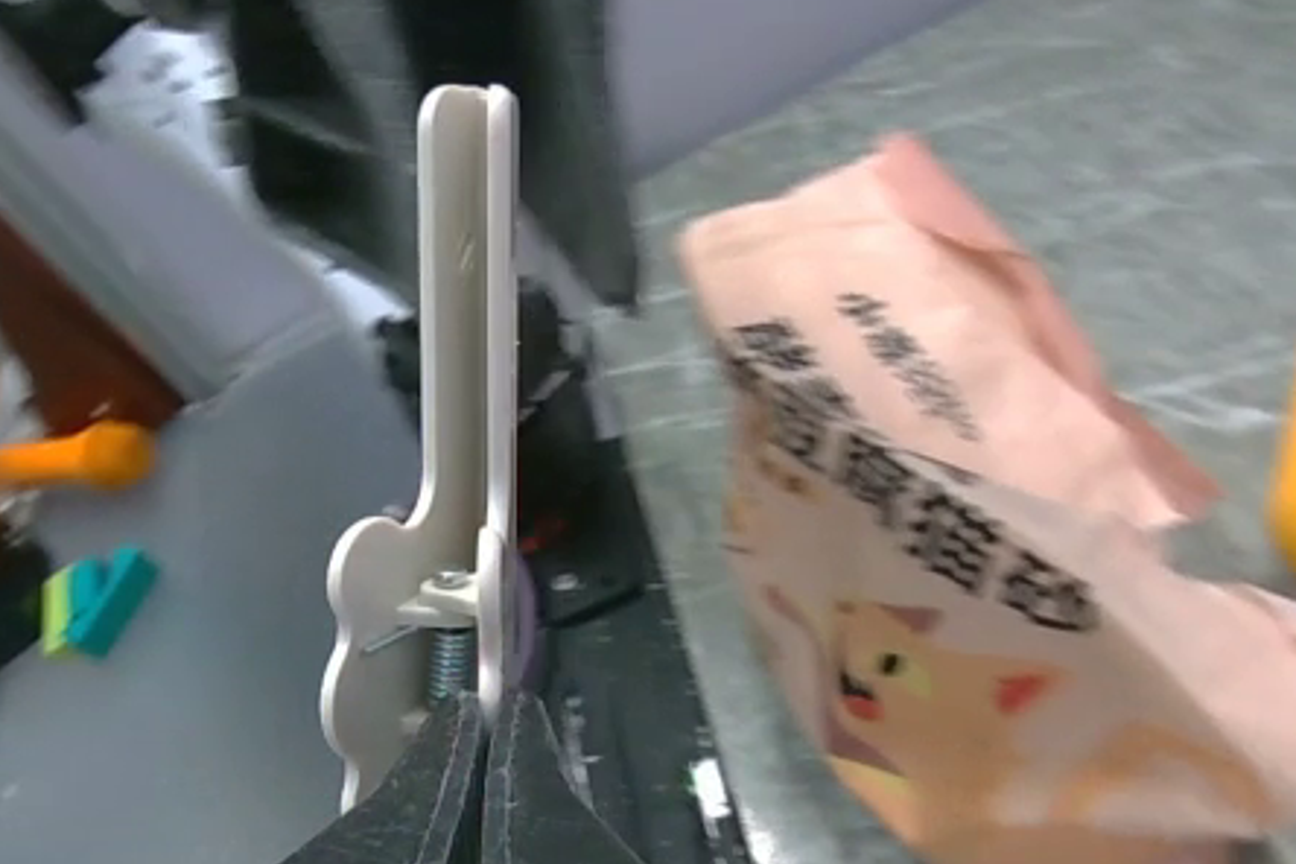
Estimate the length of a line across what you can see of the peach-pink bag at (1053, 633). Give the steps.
True span ~ 24.9 cm
Opposite edges: (683, 265), (1257, 836)
Span in the image = sqrt((1257 - 683)**2 + (836 - 265)**2) = 810 px
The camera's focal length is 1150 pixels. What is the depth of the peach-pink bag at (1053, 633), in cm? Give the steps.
Distance = focal length * true span / span in the image = 1150 * 24.9 / 810 = 35.4 cm
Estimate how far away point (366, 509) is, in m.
0.72
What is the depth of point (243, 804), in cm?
62.8
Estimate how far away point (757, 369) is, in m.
0.37
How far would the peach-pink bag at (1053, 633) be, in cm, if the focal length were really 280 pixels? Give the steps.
Distance = focal length * true span / span in the image = 280 * 24.9 / 810 = 8.6 cm
